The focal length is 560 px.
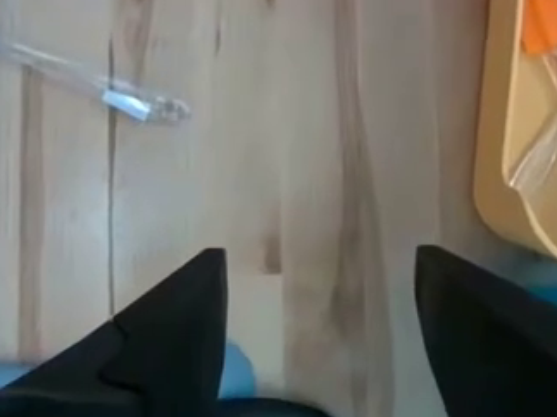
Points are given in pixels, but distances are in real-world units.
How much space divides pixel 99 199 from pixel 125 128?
0.126 feet

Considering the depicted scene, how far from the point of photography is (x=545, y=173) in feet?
1.021

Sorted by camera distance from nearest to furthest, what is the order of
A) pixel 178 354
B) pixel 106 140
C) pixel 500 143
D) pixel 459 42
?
1. pixel 178 354
2. pixel 500 143
3. pixel 106 140
4. pixel 459 42

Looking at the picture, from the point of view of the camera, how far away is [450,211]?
0.308m

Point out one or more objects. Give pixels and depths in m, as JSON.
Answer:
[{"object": "orange spatula", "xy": [544, 21], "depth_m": 0.308}]

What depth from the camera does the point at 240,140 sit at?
29.5 cm

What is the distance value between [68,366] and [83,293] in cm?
23.2

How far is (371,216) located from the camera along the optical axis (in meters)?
0.303

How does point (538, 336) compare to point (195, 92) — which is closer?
point (538, 336)

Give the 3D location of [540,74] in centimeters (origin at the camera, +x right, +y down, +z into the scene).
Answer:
(14.8, -7.6, 31.3)

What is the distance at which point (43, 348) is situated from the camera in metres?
0.279

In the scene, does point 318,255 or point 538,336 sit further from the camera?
point 318,255

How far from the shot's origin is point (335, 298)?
0.299 metres

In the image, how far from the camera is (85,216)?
0.283m

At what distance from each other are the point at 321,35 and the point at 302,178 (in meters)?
0.079

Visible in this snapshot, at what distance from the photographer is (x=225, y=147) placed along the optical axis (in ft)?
0.963

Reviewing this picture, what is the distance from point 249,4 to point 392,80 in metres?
0.088

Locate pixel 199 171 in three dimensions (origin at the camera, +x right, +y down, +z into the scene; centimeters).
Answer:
(-4.1, -1.9, 29.1)
